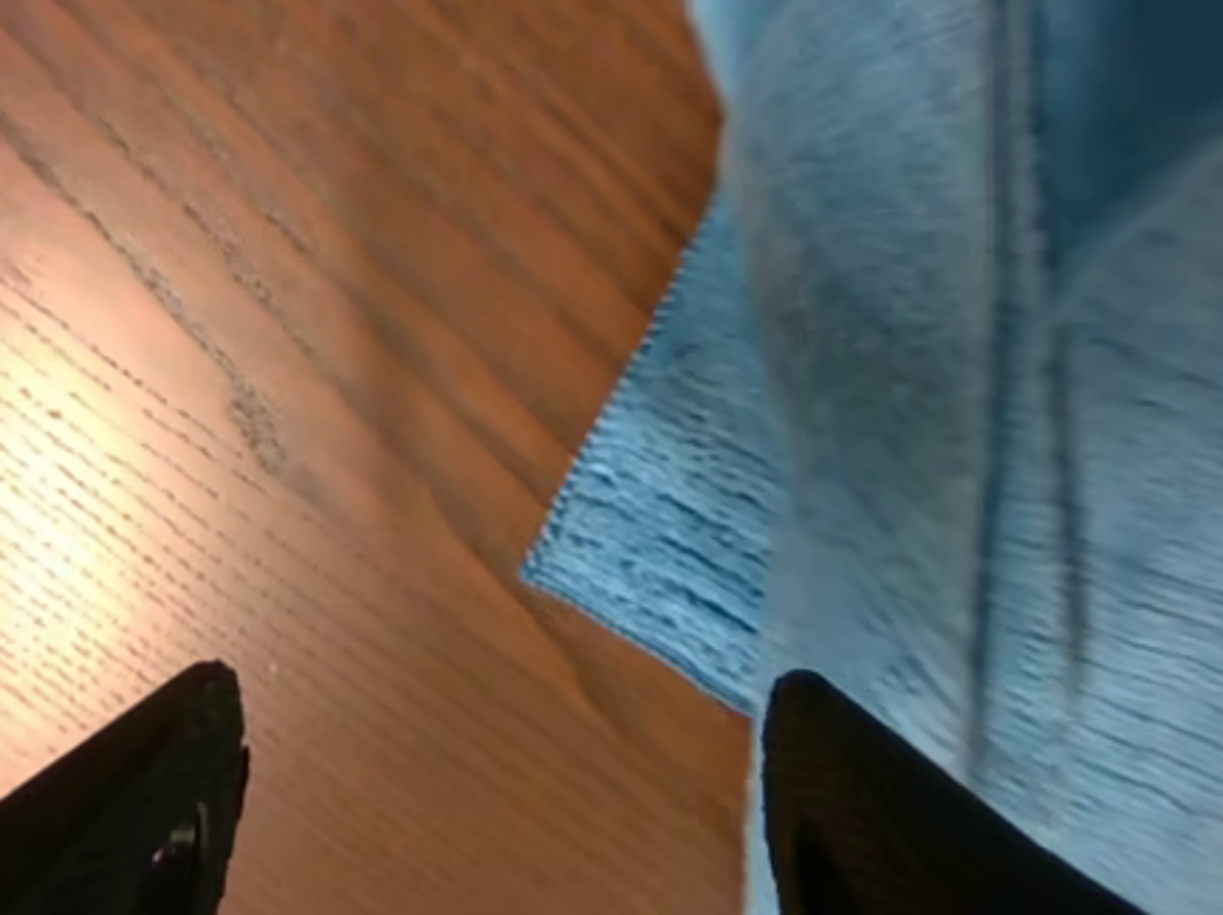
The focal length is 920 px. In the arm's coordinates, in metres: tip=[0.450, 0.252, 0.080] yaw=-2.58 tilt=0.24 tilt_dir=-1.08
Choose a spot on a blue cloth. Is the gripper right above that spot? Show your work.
Blue cloth: at (989, 323)
Going straight down, the gripper lands at: (494, 486)
Gap right in the picture ~ 0.096 m
Gap up in the picture ~ 0.034 m
Picture right, in the arm's axes = (cos(yaw), sin(yaw)) = (cos(-2.58), sin(-2.58)) = (-0.846, -0.533)
Picture up, in the arm's axes = (-sin(yaw), cos(yaw)) = (0.533, -0.846)
Move = gap right * picture right + gap up * picture up = 0.096 * (-0.846, -0.533) + 0.034 * (0.533, -0.846) = (-0.063, -0.080) m
Goal = tip + move = (0.450, 0.252) + (-0.063, -0.080) = (0.387, 0.172) m
Length of the move = sqrt((-0.063)**2 + (-0.080)**2) = 0.102 m
Lined up (within 0.02 m)? 0.102 >= 0.02, so no
